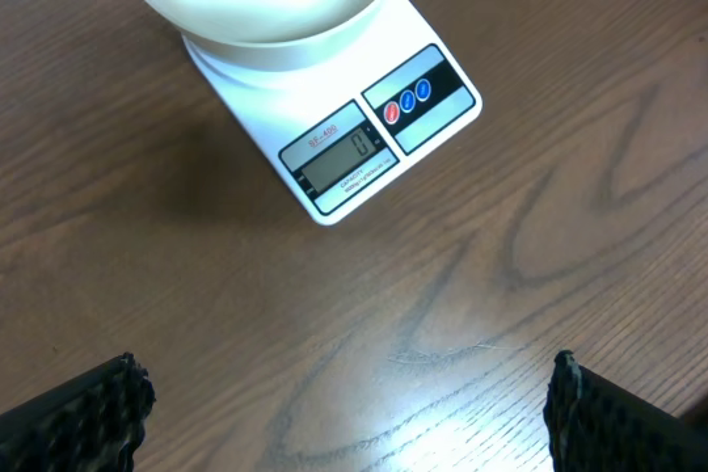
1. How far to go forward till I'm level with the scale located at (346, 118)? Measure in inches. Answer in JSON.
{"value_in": 9}
